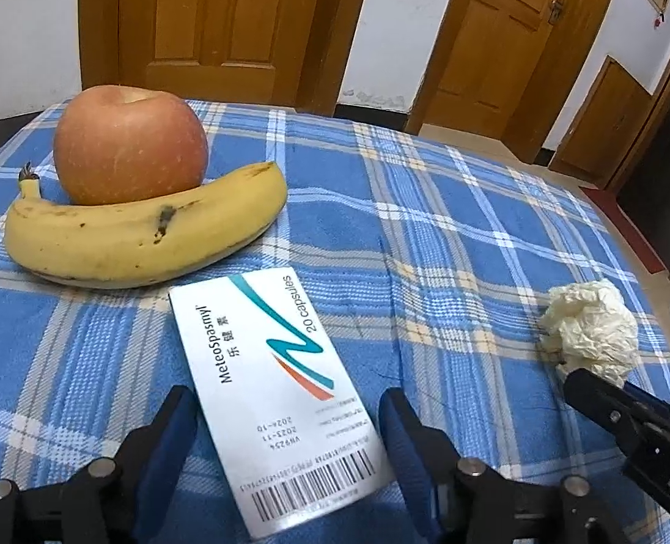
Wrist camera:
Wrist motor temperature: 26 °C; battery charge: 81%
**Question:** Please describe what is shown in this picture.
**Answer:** A black gripper is positioned around a white medicine box on a blue plaid cloth, with an apple, a banana and a crumpled pale wad nearby and wooden doors in the background.

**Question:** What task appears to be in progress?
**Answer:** Grasping a medicine box.

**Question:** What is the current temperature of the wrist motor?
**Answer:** The wrist motor temperature is 26 °C.

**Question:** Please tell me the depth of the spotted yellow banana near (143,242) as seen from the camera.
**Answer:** Maybe 125 mm.

